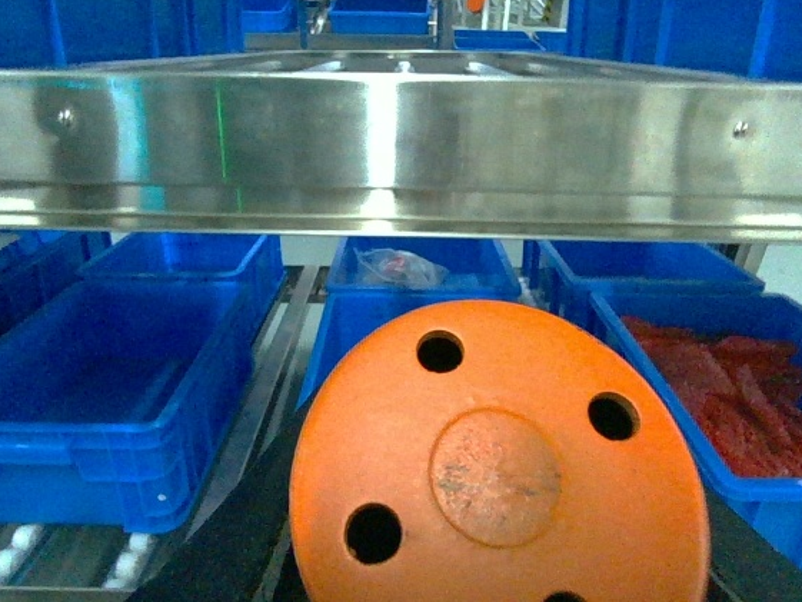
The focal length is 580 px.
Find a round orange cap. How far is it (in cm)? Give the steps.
Pixel: (496, 465)
Opposite edges: (298, 451), (688, 451)
Span in pixels = 688 - 298 = 390 px
Actual span: about 4.5 cm
Depth = focal length * actual span / span in pixels = 580 * 4.5 / 390 = 6.7 cm
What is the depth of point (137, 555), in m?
0.679
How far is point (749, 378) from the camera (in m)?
0.880
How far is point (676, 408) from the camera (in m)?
0.682
